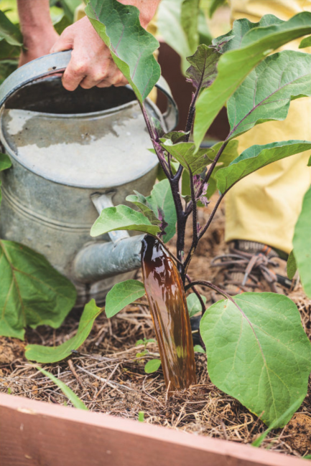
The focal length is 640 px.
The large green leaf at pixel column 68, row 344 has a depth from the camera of 89.3 centimeters.
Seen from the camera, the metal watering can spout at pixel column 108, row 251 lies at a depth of 87.0 centimeters.
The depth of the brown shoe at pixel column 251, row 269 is 103.7 centimeters.
